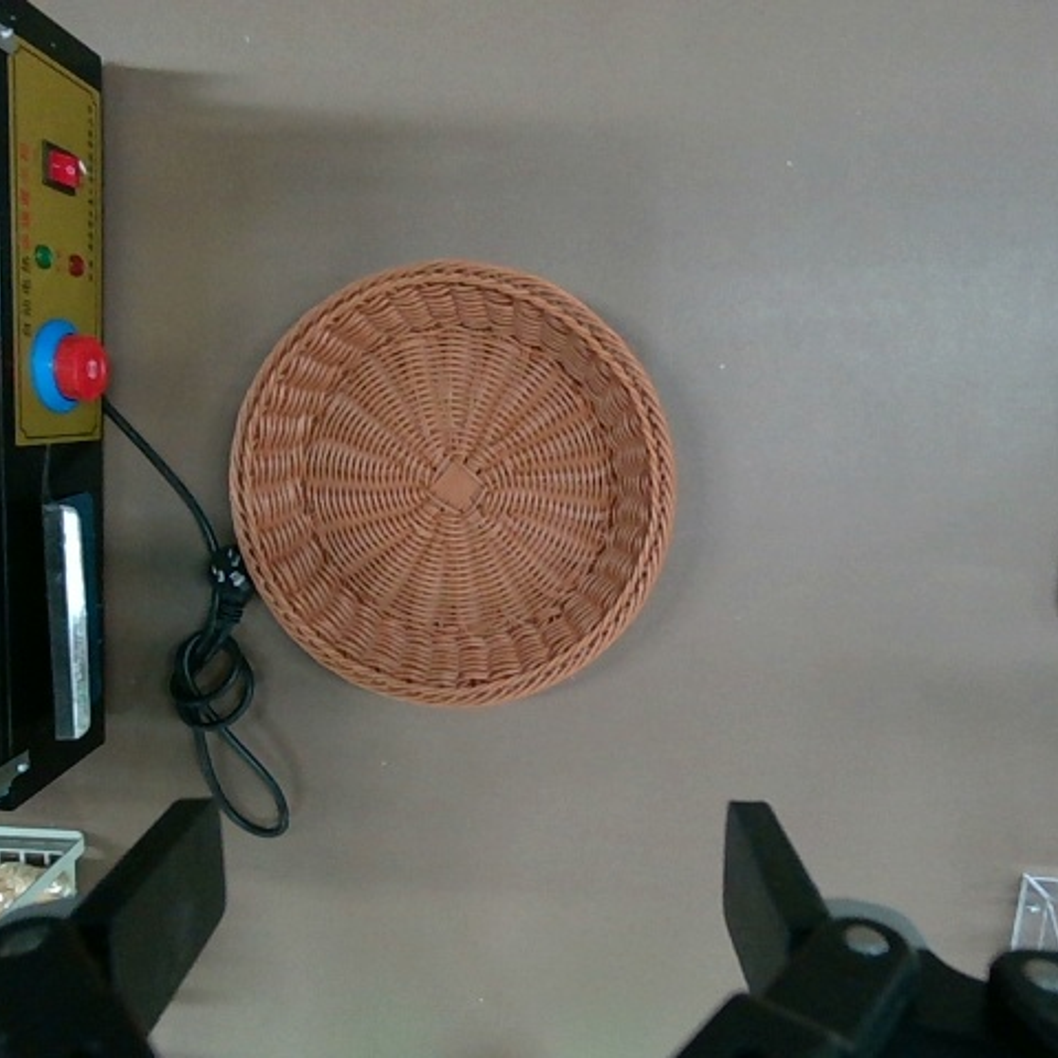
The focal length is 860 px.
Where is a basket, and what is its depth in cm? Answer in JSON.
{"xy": [452, 463], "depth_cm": 59.6}
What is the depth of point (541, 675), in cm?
58.0
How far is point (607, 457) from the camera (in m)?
0.589
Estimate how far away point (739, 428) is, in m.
0.604
